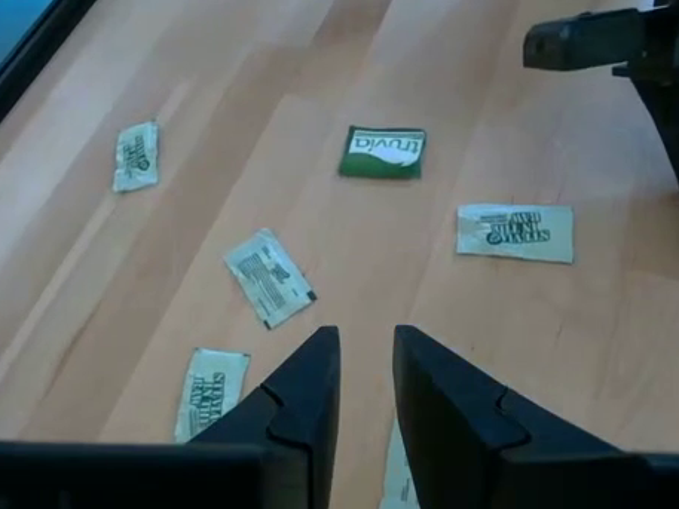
**A point one quarter of the way from the pale green packet at [217, 370] toward the thin paper packet at [520, 230] lies on which side of the pale green packet at [217, 370], left or right?**
Right

**If this image were displayed normally, would the thin paper packet at [520, 230] show up on the left or right half?**
Right

**Hooking the pale green packet at [217, 370] and towing it rightward across the picture would take it which way, toward the centre or away from the centre?**
Toward the centre

